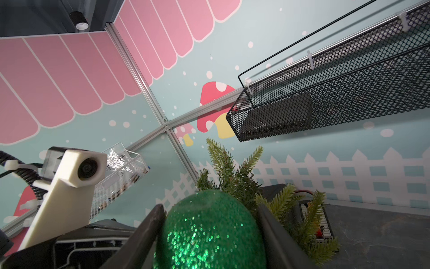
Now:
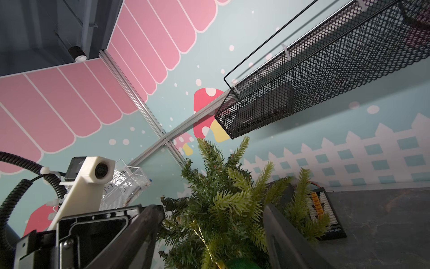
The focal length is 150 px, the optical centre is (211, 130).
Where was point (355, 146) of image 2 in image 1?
[360, 165]
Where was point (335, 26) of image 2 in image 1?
[369, 42]
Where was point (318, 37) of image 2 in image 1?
[348, 51]
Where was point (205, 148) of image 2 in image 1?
[222, 158]
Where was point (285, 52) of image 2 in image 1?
[309, 60]
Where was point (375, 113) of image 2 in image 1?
[388, 137]
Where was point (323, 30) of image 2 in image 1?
[355, 44]
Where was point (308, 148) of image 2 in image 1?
[312, 159]
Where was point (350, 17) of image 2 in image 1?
[388, 34]
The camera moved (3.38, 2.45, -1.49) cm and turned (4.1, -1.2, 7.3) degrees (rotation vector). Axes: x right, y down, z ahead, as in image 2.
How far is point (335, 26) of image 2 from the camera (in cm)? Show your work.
Match in image 1: (369, 42)
Lens distortion: small, but non-square pixels can throw off triangulation
Depth ≈ 32.1 cm
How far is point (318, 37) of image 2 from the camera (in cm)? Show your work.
Match in image 1: (348, 51)
Lens distortion: small, but non-square pixels can throw off triangulation
Depth ≈ 34.0 cm
